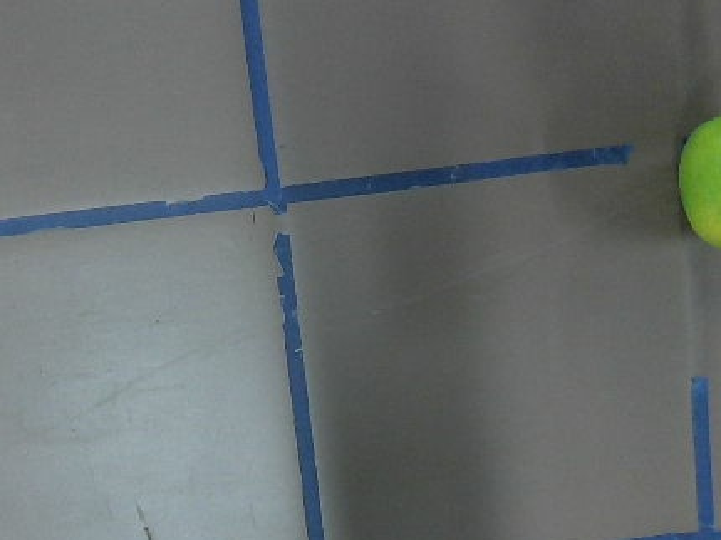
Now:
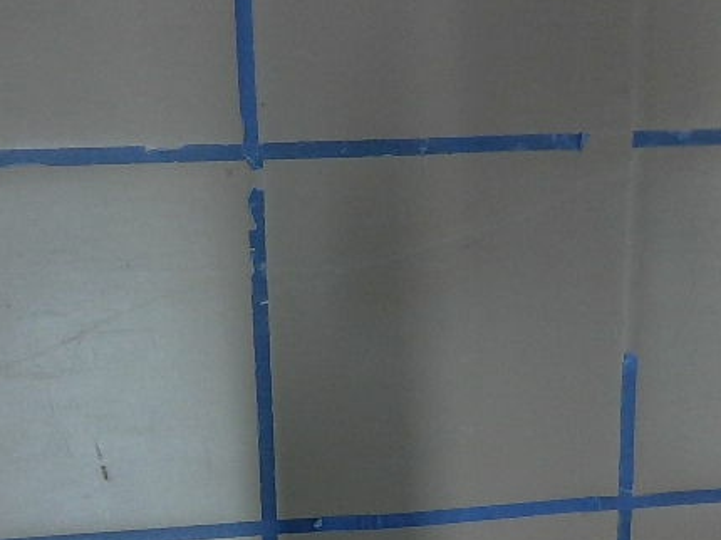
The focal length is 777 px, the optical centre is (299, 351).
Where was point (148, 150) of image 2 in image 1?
[169, 204]
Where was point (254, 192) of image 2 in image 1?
[279, 237]
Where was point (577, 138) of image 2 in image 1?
[620, 151]
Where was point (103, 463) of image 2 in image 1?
[145, 524]
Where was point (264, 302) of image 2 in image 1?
[299, 350]
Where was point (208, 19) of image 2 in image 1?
[220, 66]
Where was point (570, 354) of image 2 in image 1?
[632, 382]
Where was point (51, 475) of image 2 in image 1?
[94, 539]
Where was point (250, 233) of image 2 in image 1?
[279, 280]
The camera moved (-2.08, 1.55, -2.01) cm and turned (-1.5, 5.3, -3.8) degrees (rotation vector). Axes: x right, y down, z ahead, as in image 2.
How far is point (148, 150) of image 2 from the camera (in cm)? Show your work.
Match in image 1: (169, 204)
Lens distortion: small
With the camera's turn undone = (169, 204) rotated by (1.5, -5.3, 3.8) degrees = (104, 169)
Parallax in x = 104 - 148 = -44 px
Pixels from centre = 104 - 299 = -195 px
Depth = (focal length · move right - pixels from centre · move ahead) / parallax = (777 · (-2.08) - (-195) · (-2.01)) / (-44) = (-1616.16 - 391.95) / (-44) = -2008.11 / (-44) = 45.6 cm
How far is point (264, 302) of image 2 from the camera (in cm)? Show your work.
Match in image 1: (299, 350)
Lens distortion: small
With the camera's turn undone = (299, 350) rotated by (1.5, -5.3, 3.8) degrees = (228, 327)
Parallax in x = 228 - 264 = -36 px
Pixels from centre = 228 - 299 = -71 px
Depth = (focal length · move right - pixels from centre · move ahead) / parallax = (777 · (-2.08) - (-71) · (-2.01)) / (-36) = (-1616.16 - 142.71) / (-36) = -1758.87 / (-36) = 48.9 cm
